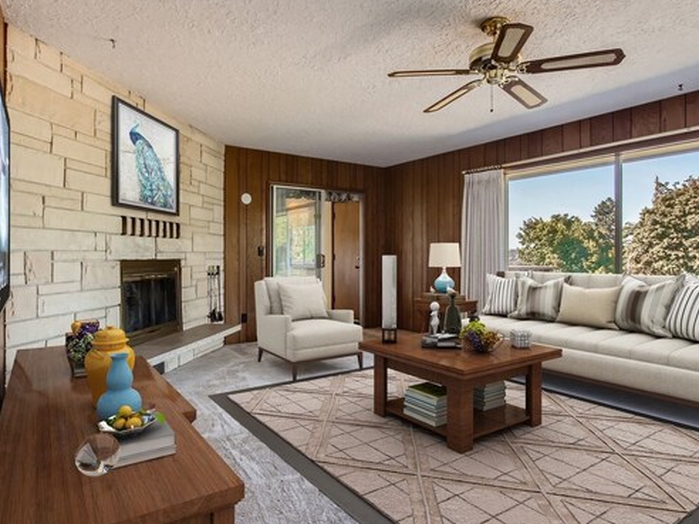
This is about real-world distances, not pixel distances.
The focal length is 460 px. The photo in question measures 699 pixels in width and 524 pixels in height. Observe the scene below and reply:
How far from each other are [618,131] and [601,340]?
2.08 m

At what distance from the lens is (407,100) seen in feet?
12.8

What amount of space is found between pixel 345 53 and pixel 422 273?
12.7 feet

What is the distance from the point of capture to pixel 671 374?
2.96 m

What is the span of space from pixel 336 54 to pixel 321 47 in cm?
14

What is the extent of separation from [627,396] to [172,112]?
4.47 meters

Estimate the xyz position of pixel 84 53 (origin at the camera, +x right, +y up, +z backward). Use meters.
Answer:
(-1.74, 1.37, -2.94)

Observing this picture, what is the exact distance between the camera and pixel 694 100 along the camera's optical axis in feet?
12.4

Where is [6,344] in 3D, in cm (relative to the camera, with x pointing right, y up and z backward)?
(-195, -47, -257)

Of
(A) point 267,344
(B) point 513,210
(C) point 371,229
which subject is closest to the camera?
(A) point 267,344

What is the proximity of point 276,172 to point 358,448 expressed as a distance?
4.10 meters

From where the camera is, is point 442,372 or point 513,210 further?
point 513,210

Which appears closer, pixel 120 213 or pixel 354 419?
pixel 354 419

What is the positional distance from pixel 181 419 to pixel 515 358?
1.96m

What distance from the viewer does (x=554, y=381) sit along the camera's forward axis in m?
3.88

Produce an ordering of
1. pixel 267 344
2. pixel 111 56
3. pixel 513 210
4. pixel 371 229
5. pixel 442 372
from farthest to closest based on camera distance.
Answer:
pixel 371 229 > pixel 513 210 > pixel 267 344 > pixel 111 56 > pixel 442 372

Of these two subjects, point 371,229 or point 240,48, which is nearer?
point 240,48

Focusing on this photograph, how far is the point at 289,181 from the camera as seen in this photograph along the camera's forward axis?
19.6 feet

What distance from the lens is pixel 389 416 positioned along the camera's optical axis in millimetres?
2970

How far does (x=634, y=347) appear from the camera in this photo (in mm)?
3214

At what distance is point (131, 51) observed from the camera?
9.59 ft

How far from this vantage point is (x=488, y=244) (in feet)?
17.8

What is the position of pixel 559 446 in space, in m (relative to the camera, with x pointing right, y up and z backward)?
(1.15, -1.01, -2.54)
